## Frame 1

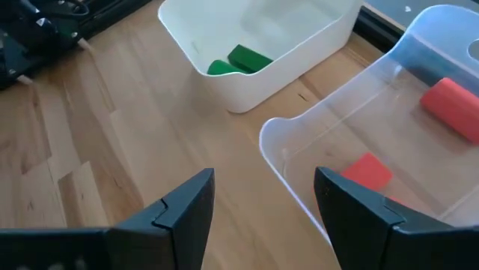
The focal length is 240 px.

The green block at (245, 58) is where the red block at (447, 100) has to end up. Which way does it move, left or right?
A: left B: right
A

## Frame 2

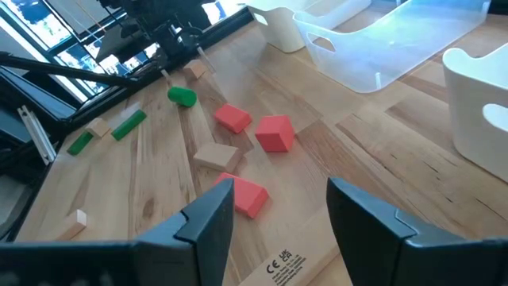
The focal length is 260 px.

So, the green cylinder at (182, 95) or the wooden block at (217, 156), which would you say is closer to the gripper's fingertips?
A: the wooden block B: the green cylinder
A

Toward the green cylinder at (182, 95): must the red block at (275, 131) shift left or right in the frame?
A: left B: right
A

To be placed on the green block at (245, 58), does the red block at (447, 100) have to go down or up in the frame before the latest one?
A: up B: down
A

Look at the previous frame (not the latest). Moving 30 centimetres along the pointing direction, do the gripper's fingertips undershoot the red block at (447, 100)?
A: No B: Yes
A

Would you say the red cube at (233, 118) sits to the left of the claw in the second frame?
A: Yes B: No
A

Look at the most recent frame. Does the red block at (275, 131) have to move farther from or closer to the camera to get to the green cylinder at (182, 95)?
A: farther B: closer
A

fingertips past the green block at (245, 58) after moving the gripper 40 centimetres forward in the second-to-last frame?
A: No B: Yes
B

